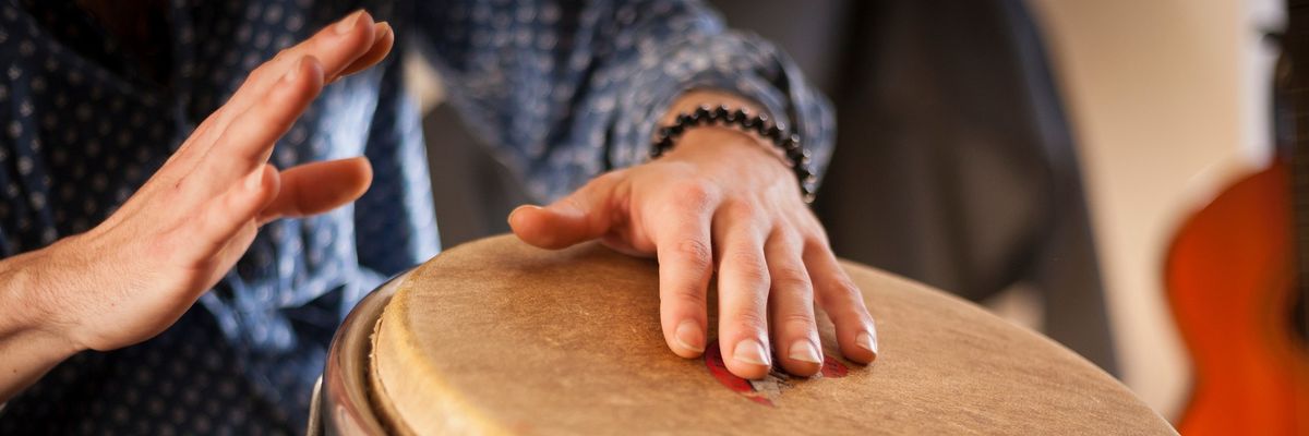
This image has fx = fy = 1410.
Going straight from the black beaded bracelet at [746, 128] to pixel [550, 8] covers 18.5 cm.
The camera sees the black beaded bracelet at a depth of 68.8 cm.
As far as I can tell, pixel [542, 132] is 84.8 cm from the camera.
